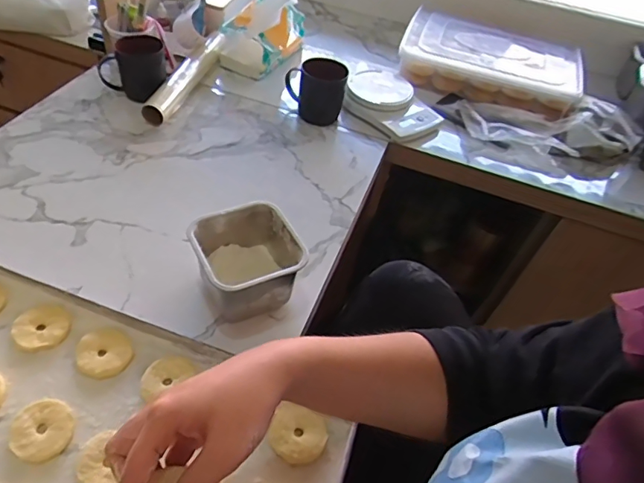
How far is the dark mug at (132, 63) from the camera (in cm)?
87.1
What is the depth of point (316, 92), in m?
0.833
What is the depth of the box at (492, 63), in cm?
100.0
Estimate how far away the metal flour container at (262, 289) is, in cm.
59.3
